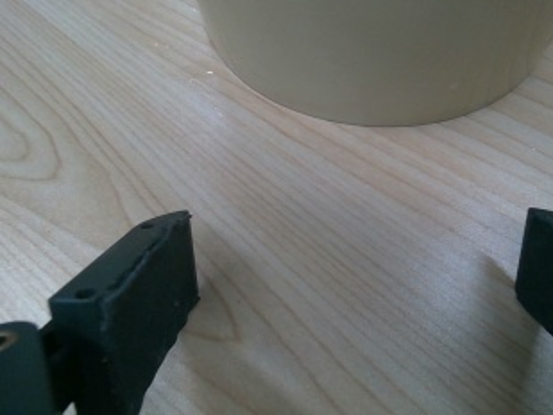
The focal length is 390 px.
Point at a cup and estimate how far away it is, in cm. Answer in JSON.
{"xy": [367, 54], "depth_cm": 10.0}
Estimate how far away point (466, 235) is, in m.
0.108
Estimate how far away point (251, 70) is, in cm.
12.4
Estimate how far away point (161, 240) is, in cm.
7.1
